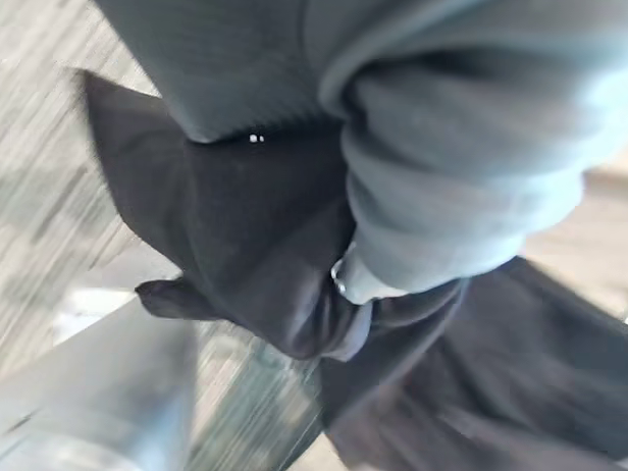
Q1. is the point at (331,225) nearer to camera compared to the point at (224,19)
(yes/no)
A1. no

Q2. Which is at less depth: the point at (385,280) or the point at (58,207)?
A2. point at (385,280)

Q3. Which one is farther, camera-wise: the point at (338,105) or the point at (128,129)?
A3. point at (128,129)

